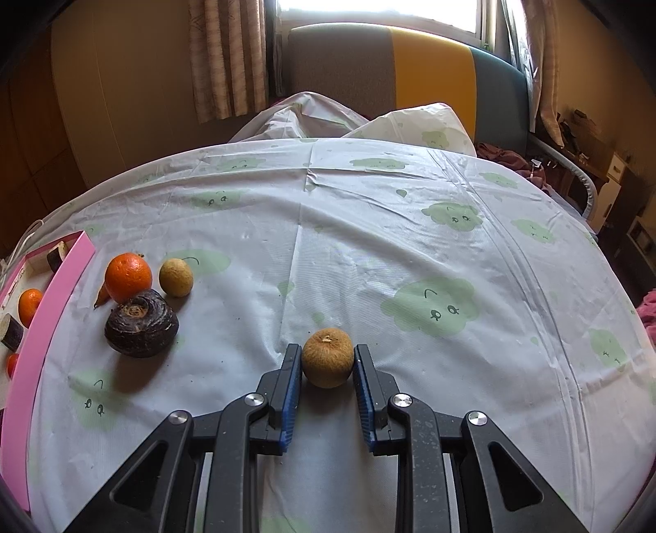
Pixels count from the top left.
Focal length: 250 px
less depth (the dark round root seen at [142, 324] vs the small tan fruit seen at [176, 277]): the dark round root
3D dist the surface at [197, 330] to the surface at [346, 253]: 0.111 meters
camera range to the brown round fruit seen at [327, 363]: 0.106 meters
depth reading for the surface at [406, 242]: 0.183 meters
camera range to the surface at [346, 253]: 0.176 meters
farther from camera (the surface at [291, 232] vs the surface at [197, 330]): the surface at [291, 232]
